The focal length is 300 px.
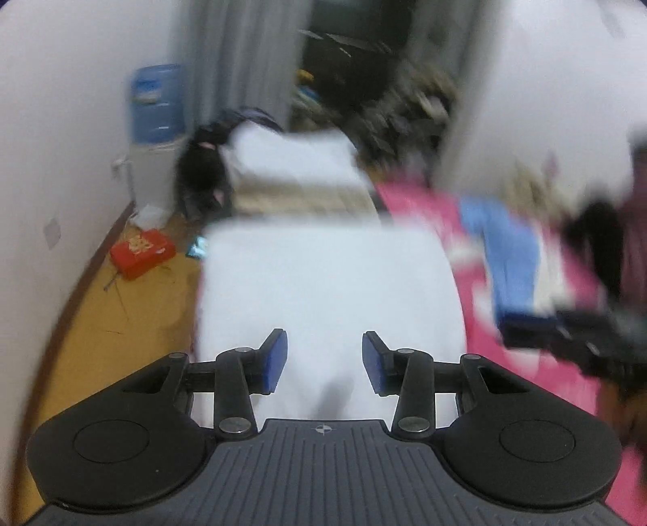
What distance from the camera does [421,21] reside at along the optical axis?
84.14 inches

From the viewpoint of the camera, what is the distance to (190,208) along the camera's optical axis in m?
1.156

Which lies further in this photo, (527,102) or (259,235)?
(527,102)

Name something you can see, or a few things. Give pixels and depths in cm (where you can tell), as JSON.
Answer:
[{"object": "white cloth", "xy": [323, 291], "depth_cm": 24.8}, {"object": "wall", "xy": [60, 121]}, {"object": "blue garment", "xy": [509, 259], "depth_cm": 59.4}, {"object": "striped beige fabric", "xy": [299, 198], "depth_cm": 41.1}, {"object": "pink sheet", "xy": [485, 307], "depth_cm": 52.1}]

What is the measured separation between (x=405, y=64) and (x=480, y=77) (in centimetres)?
139.5

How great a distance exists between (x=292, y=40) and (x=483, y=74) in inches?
42.64

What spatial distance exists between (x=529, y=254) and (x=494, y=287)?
0.519 feet

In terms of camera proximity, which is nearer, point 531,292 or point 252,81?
point 531,292

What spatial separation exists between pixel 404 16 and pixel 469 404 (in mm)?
3328

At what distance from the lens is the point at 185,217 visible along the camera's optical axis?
1247 mm

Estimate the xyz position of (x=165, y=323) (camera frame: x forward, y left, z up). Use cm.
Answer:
(90.5, 53.3, -18.6)

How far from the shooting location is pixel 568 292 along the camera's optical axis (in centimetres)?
61.0

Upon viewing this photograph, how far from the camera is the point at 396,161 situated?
2036 millimetres

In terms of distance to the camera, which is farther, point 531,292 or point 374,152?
point 374,152

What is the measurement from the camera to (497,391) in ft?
0.250

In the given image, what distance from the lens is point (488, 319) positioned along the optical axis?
0.498 m

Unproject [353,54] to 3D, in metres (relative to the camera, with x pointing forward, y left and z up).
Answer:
(2.357, -0.260, 2.006)

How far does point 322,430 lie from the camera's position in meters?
0.060
